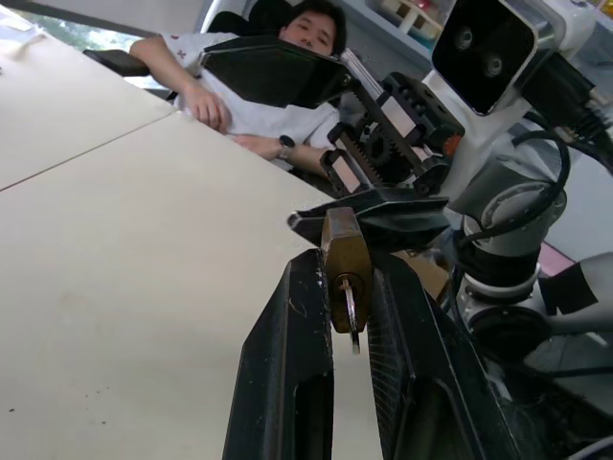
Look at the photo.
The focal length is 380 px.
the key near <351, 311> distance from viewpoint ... 8 cm
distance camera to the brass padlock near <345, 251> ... 9 cm
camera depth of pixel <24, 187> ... 29 cm
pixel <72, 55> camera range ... 55 cm
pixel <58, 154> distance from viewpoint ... 34 cm
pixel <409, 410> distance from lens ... 6 cm
